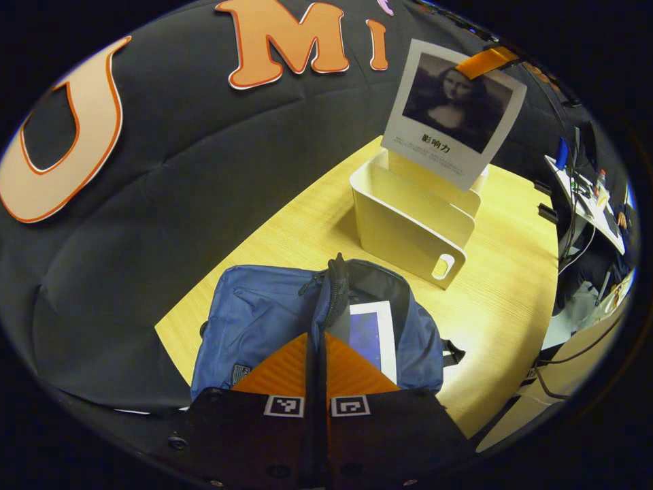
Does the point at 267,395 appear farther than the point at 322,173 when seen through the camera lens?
No

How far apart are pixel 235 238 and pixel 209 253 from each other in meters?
0.080

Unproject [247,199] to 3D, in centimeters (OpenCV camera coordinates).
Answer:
(-17.9, -12.1, 46.8)

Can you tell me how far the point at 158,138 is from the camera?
214 mm

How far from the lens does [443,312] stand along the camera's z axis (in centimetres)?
36.1

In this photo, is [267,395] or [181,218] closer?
[267,395]

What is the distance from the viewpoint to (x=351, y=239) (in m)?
0.516

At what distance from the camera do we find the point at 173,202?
0.308m

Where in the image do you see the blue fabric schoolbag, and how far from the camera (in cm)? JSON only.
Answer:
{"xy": [262, 320], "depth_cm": 30.7}

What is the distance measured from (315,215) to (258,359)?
16.69 inches

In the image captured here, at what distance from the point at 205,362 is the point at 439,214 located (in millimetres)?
513

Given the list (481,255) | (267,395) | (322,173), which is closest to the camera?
(267,395)

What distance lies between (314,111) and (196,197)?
36.2cm

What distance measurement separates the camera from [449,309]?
14.28 inches

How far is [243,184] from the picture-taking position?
42.6 cm

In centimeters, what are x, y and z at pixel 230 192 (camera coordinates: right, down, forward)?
(-19.8, -12.7, 41.1)

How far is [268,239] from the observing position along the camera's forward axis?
1.786 feet

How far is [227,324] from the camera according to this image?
0.979ft

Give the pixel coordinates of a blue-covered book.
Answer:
(374, 337)
